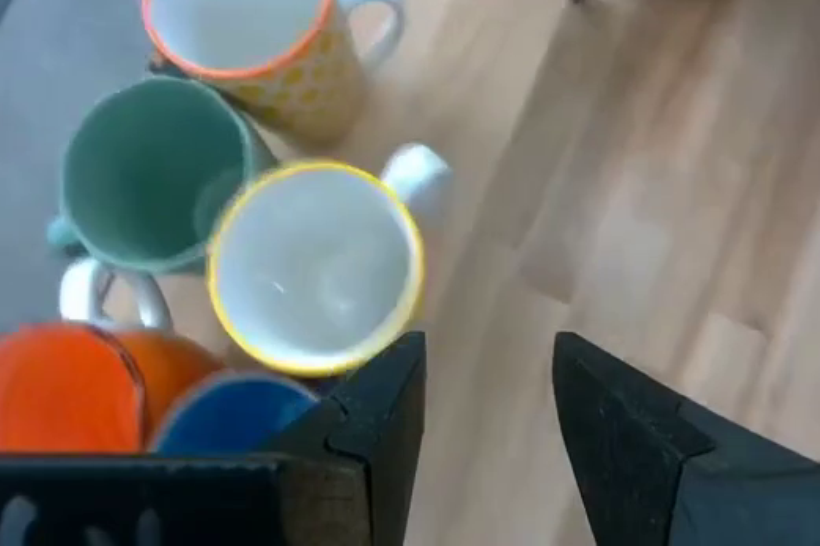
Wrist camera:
Of the teal-green mug at (x=148, y=177) and the yellow-rimmed white mug at (x=317, y=266), the object with the larger distance to the gripper's fingertips is the teal-green mug.
Between the blue mug at (x=235, y=413) and the orange mug at (x=46, y=392), the one farther from the gripper's fingertips is the orange mug.
